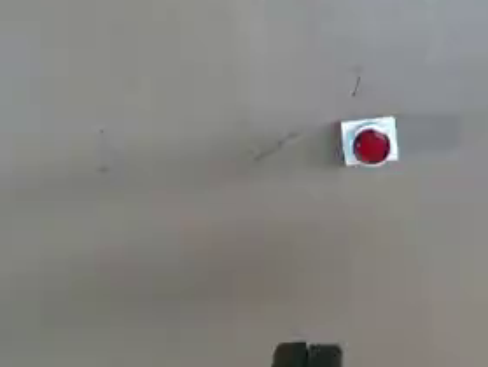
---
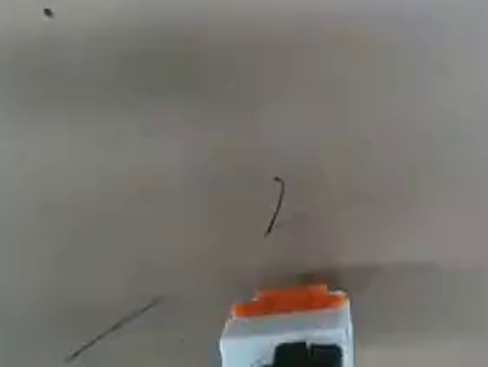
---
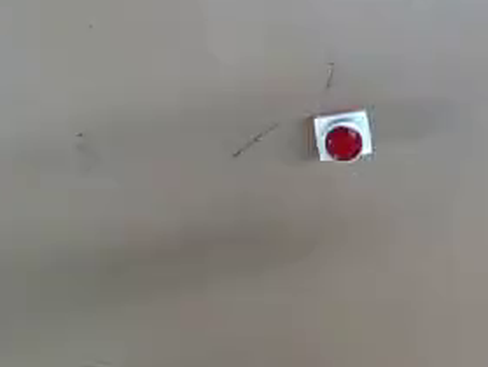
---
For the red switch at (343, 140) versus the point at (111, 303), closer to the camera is the red switch at (343, 140).
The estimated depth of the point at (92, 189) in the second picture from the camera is 24.3 cm.
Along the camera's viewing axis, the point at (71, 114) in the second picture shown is 23.6 cm out.
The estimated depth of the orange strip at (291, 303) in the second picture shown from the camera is 22.2 cm.
